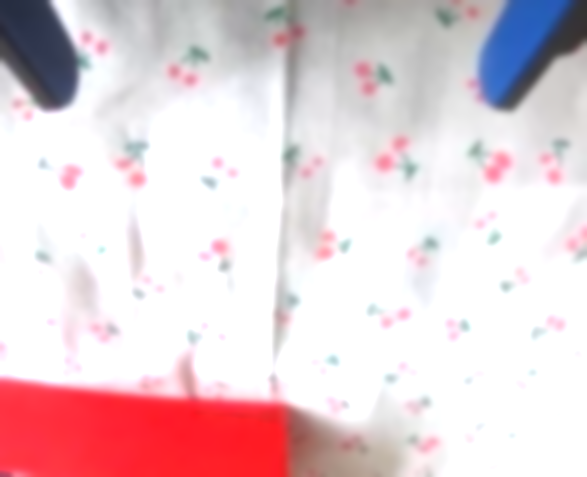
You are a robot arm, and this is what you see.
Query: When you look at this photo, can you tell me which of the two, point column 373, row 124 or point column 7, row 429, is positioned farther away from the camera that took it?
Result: point column 7, row 429
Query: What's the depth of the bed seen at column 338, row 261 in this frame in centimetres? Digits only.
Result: 18.2
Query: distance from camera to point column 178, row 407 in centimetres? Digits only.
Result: 21.4
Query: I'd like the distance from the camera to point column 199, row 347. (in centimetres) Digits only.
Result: 20.4
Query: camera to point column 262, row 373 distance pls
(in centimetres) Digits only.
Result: 20.7
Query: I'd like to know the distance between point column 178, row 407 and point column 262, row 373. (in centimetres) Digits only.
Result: 4.7
